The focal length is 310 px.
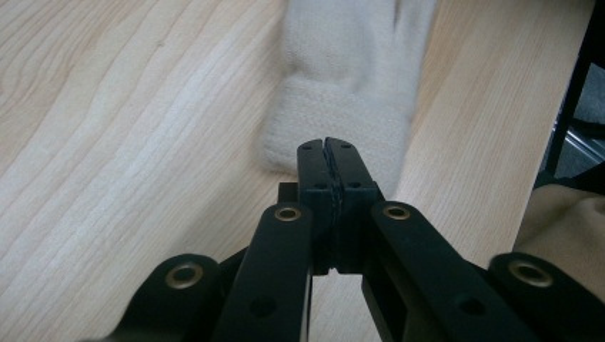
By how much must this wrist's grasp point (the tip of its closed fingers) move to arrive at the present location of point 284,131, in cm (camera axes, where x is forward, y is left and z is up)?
(4.6, 1.9, 2.2)

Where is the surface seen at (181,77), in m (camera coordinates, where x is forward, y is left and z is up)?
(0.170, 0.067, 0.052)

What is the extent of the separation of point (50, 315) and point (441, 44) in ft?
0.864

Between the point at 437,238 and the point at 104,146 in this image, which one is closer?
the point at 437,238

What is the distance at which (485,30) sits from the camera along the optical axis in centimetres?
22.4

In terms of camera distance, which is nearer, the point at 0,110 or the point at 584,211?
the point at 0,110

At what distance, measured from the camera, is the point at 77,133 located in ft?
0.497

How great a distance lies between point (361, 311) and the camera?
153mm

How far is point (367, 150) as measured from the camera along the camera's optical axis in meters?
0.172

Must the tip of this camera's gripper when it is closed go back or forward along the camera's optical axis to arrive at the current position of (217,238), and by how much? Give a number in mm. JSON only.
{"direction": "forward", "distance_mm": 38}

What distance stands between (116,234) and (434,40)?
0.225 m

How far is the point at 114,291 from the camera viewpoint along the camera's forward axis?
135 millimetres

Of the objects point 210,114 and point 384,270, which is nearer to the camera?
point 384,270

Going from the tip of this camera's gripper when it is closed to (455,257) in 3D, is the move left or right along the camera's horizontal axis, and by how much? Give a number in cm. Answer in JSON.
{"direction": "right", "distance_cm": 2.1}

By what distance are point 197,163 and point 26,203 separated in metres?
0.076

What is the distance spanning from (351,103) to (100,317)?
15.8 centimetres

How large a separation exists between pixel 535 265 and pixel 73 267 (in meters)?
0.166

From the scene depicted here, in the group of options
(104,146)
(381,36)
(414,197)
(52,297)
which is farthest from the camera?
(381,36)

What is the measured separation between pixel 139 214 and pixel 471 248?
0.177 meters

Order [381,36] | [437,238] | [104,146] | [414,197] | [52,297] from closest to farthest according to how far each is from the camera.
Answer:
[437,238]
[52,297]
[104,146]
[414,197]
[381,36]

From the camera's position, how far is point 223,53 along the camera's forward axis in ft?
0.589

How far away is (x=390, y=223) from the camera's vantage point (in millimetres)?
73

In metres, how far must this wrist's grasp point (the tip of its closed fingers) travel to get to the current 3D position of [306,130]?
0.054

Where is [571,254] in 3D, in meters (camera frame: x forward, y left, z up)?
(0.197, -0.172, -0.053)

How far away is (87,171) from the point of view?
147 mm

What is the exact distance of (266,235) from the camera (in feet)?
0.224

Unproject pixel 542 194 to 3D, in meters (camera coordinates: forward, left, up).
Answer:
(0.259, -0.202, -0.020)
